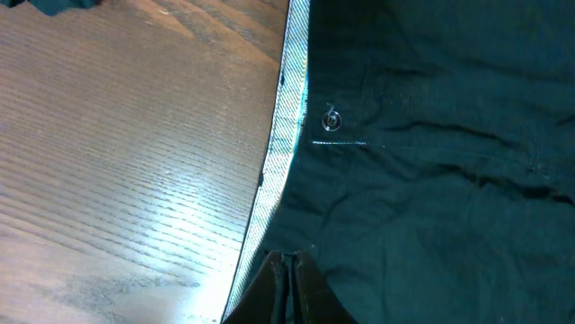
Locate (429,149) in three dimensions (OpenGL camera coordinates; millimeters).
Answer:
(115, 11, -240)

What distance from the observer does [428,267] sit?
0.255 metres

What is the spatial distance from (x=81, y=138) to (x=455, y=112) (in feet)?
0.946

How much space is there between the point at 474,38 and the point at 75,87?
0.993ft

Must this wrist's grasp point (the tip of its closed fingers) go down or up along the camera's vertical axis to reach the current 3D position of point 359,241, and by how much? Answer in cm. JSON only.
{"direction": "down", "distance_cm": 3.3}

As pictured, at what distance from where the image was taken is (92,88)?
0.668ft

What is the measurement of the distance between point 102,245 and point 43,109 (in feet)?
0.350

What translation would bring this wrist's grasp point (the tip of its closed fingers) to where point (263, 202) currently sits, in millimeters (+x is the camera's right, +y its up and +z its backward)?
(-20, 3, -137)

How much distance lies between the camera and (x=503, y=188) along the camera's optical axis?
252 millimetres

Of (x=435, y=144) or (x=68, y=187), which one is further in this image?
(x=435, y=144)

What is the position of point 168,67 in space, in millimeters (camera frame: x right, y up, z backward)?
(-86, 68, -207)

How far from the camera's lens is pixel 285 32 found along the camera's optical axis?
213mm

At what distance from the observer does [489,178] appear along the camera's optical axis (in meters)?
0.249

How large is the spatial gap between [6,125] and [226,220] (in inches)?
6.55

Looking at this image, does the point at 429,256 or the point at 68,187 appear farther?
the point at 429,256

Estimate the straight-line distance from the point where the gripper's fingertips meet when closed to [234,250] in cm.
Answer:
15.2

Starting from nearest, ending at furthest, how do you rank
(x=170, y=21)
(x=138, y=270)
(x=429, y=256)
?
(x=170, y=21), (x=138, y=270), (x=429, y=256)

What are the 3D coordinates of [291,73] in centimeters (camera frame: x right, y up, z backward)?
(0.1, 6.7, -21.8)

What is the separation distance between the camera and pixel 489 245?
258 millimetres

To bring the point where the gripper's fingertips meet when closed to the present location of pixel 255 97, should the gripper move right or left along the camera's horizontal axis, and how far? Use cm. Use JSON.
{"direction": "left", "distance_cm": 2.4}

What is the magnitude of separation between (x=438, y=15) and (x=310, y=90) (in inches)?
4.57

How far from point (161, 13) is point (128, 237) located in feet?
0.547

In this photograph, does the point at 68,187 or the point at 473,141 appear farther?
the point at 473,141

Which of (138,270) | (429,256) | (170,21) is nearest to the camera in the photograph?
(170,21)

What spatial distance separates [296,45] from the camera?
21.5 centimetres

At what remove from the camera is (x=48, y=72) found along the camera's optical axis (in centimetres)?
19.9

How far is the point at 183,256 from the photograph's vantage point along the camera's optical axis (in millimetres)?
232
